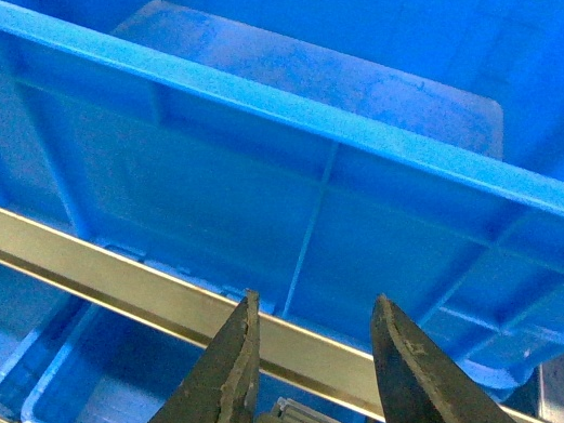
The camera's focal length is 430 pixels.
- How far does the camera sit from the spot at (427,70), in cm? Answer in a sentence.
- The z-distance from the camera to the spot at (427,70) is 44.8 cm.
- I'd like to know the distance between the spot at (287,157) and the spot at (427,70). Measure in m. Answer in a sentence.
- A straight line from the spot at (287,157) to the spot at (427,70) would be 0.343 m long.
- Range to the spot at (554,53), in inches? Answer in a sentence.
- The z-distance from the camera to the spot at (554,53) is 14.1 in.
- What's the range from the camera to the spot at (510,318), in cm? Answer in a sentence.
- The distance from the camera to the spot at (510,318) is 18.9 cm.
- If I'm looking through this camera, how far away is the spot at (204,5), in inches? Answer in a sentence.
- From where the picture was taken, the spot at (204,5) is about 18.8 in away.
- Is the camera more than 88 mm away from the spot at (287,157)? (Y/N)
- Y
